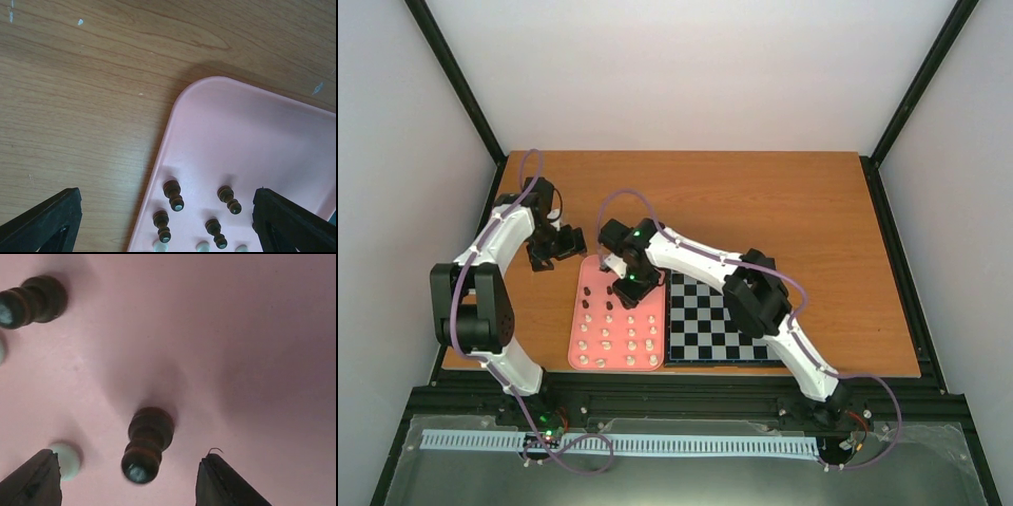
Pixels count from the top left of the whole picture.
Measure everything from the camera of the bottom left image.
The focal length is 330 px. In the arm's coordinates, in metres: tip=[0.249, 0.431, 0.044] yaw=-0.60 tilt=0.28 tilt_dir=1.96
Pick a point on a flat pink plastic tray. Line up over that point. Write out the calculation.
Flat pink plastic tray: at (276, 280)
Where the gripper would land: (131, 469)
Offset right in the image ≈ 0.037 m
Offset up in the image ≈ 0.053 m
Image right, in the arm's axes = (cos(yaw), sin(yaw)) = (cos(-0.60), sin(-0.60)) = (0.825, -0.565)
Image up, in the arm's axes = (-sin(yaw), cos(yaw)) = (0.565, 0.825)
Move = offset right * image right + offset up * image up = 0.037 * (0.825, -0.565) + 0.053 * (0.565, 0.825) = (0.060, 0.023) m
New position = tip + move = (0.249, 0.431) + (0.060, 0.023) = (0.309, 0.454) m
Length of the move = sqrt(0.060^2 + 0.023^2) = 0.064 m
Lined up to begin with (within 0.02 m)? 0.064 >= 0.02, so no
